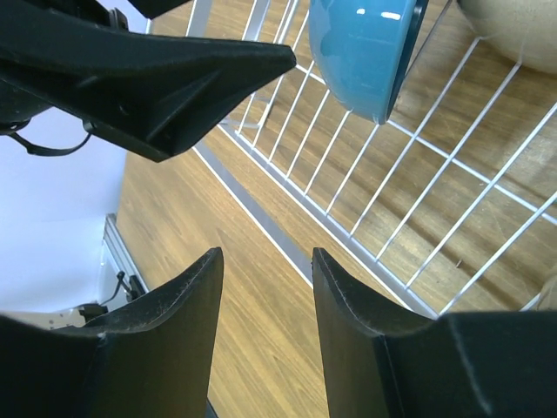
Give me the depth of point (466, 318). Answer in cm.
Around 3.3 cm.
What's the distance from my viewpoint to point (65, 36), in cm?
Around 11.2 cm.
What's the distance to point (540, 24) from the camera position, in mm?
Around 117 mm.
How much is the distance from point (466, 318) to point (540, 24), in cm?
Around 13.3 cm.
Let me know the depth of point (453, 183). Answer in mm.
Around 239 mm.
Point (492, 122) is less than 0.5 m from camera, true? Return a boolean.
True
